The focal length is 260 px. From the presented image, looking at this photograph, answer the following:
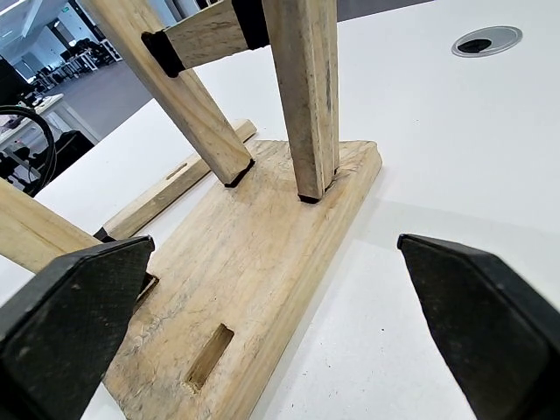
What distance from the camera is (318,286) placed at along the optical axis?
17.5 centimetres

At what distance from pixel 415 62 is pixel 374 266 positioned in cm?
24.7

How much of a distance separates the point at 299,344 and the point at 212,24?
19.0 cm

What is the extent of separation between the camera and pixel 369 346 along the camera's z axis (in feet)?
0.468

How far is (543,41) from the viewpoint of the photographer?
22.2 cm

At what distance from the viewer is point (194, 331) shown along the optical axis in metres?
0.159

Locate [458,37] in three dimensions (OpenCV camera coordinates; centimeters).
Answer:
(19.1, -19.9, 27.8)

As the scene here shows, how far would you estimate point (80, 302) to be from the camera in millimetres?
63

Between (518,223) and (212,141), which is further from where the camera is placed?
(212,141)

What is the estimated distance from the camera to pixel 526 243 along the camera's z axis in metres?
0.139

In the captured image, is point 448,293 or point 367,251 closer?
point 448,293

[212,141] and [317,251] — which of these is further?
[212,141]

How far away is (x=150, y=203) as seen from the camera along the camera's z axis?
0.312m

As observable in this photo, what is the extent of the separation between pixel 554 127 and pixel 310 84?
0.556 feet

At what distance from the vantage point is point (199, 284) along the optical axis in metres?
0.182

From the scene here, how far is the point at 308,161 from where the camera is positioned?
0.539ft

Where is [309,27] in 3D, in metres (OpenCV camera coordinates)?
(0.014, -0.087, 0.117)

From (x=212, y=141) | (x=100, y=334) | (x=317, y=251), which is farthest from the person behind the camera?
(x=212, y=141)

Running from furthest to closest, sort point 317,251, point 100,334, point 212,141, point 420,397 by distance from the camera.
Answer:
point 212,141
point 317,251
point 420,397
point 100,334

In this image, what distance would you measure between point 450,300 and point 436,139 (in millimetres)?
183

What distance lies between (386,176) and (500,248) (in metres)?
0.090

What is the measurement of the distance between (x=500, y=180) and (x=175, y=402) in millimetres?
226

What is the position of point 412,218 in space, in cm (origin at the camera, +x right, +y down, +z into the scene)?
(9.0, -0.6, 17.7)
